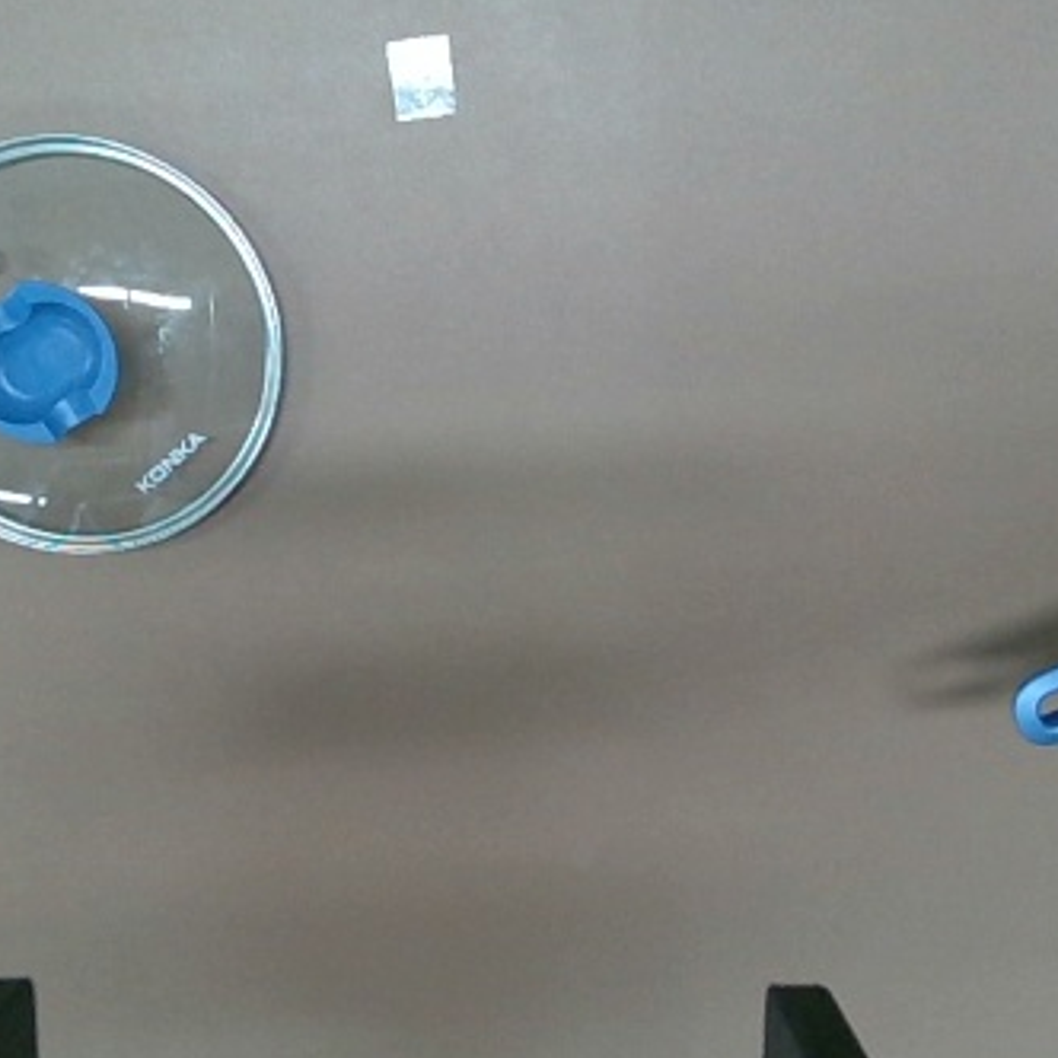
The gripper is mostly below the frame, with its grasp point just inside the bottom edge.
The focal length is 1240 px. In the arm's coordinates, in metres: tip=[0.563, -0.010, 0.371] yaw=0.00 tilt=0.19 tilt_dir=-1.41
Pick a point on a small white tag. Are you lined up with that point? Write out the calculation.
Small white tag: at (422, 65)
Going straight down, the gripper lands at: (433, 451)
Error right in the picture ≈ 0.000 m
Error up in the picture ≈ 0.156 m
Picture right, in the arm's axes = (cos(yaw), sin(yaw)) = (cos(0.00), sin(0.00)) = (1.000, 0.000)
Picture up, in the arm's axes = (-sin(yaw), cos(yaw)) = (0.000, 1.000)
Move = error right * picture right + error up * picture up = 0.000 * (1.000, 0.000) + 0.156 * (0.000, 1.000) = (0.000, 0.156) m
New position = tip + move = (0.563, -0.010) + (0.000, 0.156) = (0.563, 0.146) m
Distance to move = sqrt(0.000^2 + 0.156^2) = 0.156 m
Lined up (within 0.02 m)? 0.156 >= 0.02, so no
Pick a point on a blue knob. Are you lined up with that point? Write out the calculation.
Blue knob: at (39, 368)
Going straight down, the gripper lands at: (433, 451)
Error right in the picture ≈ -0.148 m
Error up in the picture ≈ 0.045 m
Picture right, in the arm's axes = (cos(yaw), sin(yaw)) = (cos(0.00), sin(0.00)) = (1.000, 0.000)
Picture up, in the arm's axes = (-sin(yaw), cos(yaw)) = (0.000, 1.000)
Move = error right * picture right + error up * picture up = -0.148 * (1.000, 0.000) + 0.045 * (0.000, 1.000) = (-0.148, 0.045) m
New position = tip + move = (0.563, -0.010) + (-0.148, 0.045) = (0.415, 0.035) m
Distance to move = sqrt((-0.148)^2 + 0.045^2) = 0.155 m
Lined up (within 0.02 m)? 0.155 >= 0.02, so no
